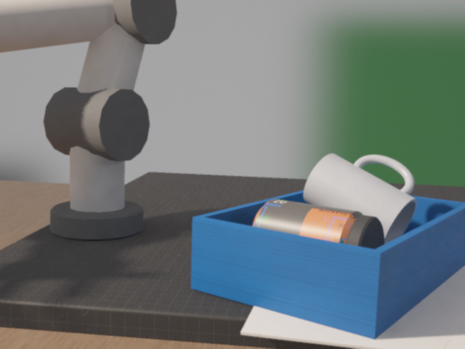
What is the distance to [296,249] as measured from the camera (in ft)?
1.763

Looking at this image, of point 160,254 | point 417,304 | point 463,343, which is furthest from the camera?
point 160,254

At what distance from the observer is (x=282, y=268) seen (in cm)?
54.7

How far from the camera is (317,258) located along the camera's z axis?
52.6cm

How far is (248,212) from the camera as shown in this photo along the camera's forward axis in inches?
26.56

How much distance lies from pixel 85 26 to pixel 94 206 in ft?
0.791

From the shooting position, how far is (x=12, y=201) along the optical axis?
465.9cm

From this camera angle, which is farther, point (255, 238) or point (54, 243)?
point (54, 243)

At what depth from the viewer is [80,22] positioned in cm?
78.6

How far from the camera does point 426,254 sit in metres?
0.595

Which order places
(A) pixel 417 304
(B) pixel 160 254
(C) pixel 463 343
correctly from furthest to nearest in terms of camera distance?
(B) pixel 160 254
(A) pixel 417 304
(C) pixel 463 343

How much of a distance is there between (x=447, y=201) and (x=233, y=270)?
318 millimetres

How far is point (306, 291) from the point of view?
21.06 inches

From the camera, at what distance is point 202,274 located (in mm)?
605

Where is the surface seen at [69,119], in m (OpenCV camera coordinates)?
(-0.218, -0.073, 0.796)

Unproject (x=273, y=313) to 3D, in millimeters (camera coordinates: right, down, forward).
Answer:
(38, 129, 554)

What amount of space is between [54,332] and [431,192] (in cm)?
153.1

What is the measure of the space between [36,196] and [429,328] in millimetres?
4691

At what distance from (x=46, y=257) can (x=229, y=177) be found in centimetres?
73.4

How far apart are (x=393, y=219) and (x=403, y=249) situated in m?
0.094

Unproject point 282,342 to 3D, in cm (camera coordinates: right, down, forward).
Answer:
(4.6, 15.3, 54.4)

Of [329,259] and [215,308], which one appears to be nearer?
[329,259]
